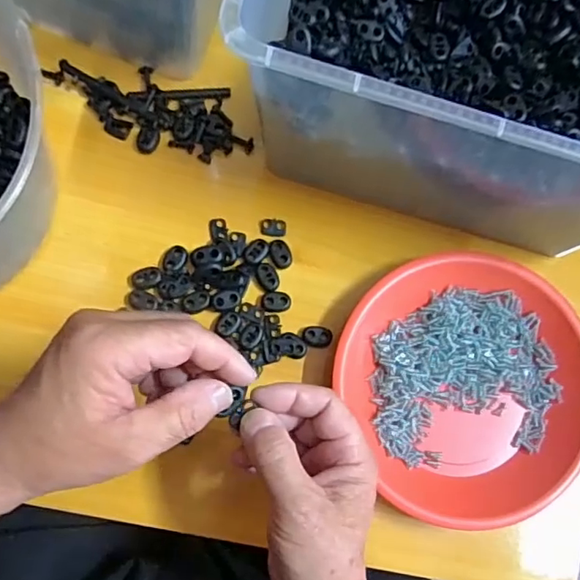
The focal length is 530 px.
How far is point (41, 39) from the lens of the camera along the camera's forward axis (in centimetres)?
44.0

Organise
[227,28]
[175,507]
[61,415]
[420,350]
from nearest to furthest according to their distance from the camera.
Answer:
[61,415], [227,28], [175,507], [420,350]

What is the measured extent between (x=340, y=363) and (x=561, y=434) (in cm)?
17.2

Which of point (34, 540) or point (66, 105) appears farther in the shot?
point (66, 105)

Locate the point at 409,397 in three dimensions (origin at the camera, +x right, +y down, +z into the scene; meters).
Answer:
(0.088, 0.081, 0.376)

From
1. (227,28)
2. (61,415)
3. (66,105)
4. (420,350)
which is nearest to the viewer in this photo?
(61,415)

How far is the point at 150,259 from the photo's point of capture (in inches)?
15.83

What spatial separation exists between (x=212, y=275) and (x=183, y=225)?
0.155 ft

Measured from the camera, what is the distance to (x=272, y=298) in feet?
1.30

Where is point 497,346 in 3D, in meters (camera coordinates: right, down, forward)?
(0.156, 0.045, 0.392)

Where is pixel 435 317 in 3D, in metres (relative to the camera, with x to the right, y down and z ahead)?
(0.109, 0.025, 0.396)

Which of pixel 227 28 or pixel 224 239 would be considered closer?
pixel 227 28

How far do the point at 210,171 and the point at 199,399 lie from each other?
0.712ft

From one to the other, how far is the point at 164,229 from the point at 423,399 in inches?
8.93

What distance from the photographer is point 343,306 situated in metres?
0.41

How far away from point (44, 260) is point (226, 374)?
0.643ft

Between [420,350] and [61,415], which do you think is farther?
[420,350]

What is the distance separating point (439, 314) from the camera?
0.40 m

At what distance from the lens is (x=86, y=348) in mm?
241

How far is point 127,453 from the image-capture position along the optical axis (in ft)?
0.79

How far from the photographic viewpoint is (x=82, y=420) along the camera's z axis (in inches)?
9.25

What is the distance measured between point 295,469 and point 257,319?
0.486 ft

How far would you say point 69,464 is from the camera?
0.776 ft
